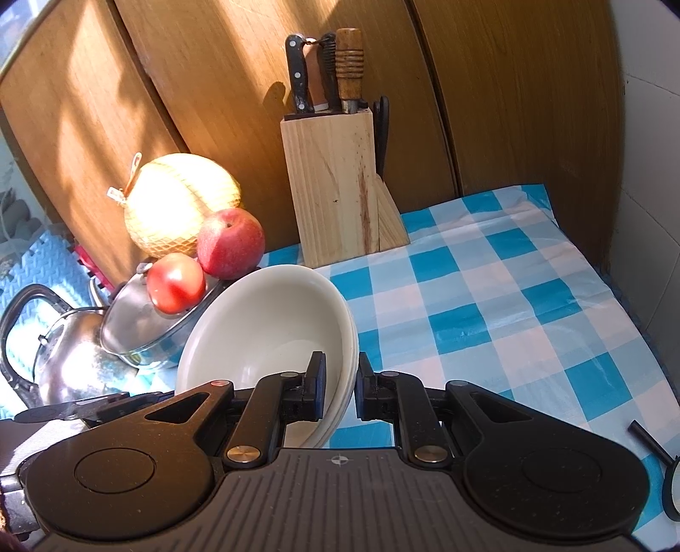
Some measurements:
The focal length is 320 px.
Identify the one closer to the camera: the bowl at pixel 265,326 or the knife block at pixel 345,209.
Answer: The bowl
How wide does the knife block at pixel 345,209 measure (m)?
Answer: 0.114 m
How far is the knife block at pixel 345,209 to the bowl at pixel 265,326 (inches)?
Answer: 10.6 in
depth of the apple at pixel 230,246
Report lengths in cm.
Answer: 33.9 cm
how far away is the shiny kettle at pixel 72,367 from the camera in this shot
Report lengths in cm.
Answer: 35.6 cm
